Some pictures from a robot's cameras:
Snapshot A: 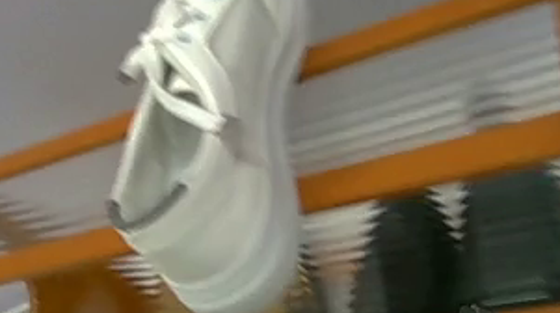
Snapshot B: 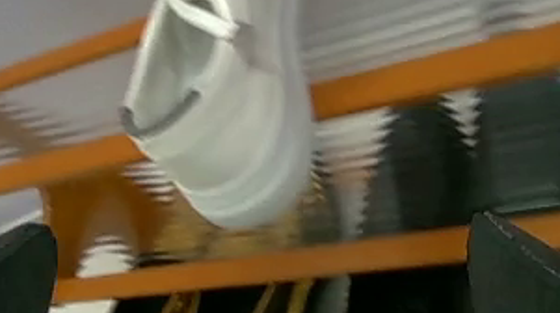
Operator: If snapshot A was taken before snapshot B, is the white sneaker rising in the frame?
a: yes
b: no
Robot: a
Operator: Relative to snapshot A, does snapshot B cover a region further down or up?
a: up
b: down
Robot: b
